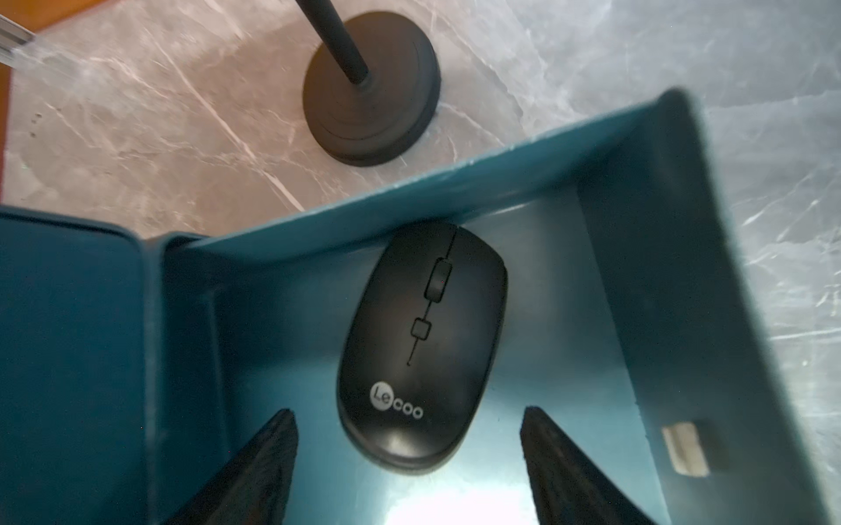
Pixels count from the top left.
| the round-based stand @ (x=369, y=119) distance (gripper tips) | 198 mm |
